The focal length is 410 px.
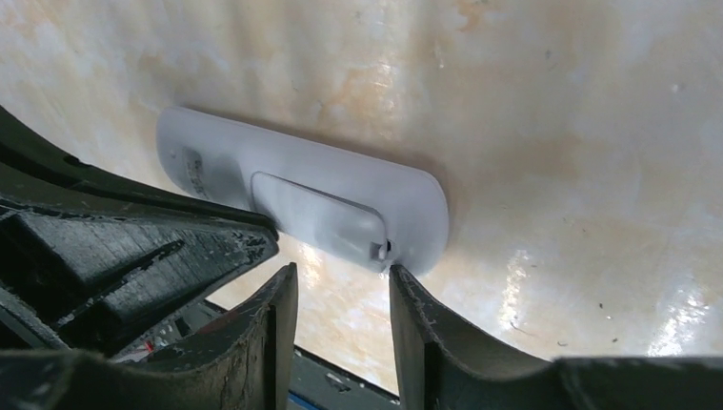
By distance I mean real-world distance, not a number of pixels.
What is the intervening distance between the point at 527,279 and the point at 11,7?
30.2 cm

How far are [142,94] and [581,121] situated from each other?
0.655 feet

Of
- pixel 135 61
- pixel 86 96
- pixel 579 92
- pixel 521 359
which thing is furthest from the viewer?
pixel 86 96

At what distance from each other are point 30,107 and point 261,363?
0.318m

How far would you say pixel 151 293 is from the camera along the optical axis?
0.151 meters

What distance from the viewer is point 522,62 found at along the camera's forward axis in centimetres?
11.0

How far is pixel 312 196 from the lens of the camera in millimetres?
148

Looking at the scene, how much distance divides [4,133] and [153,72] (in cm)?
6.9

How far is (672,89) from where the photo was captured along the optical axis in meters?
0.096

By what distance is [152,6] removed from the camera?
0.558ft

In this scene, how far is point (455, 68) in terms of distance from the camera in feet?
0.393

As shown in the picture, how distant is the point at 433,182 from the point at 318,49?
6.0 centimetres

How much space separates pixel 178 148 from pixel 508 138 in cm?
14.0

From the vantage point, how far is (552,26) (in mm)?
102

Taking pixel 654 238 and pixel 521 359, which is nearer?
pixel 521 359

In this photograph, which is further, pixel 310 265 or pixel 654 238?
pixel 310 265

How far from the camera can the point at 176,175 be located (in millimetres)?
192

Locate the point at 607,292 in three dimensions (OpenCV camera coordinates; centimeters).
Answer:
(7.9, 2.8, 13.2)

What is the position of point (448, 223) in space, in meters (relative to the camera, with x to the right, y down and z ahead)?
(0.032, 0.007, 0.151)

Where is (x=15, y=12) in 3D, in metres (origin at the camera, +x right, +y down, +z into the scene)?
(-0.196, -0.109, 0.230)

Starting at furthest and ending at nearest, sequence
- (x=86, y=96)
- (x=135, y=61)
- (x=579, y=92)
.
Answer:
(x=86, y=96), (x=135, y=61), (x=579, y=92)

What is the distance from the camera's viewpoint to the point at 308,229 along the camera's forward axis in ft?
0.505

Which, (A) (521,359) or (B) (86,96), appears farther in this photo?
(B) (86,96)
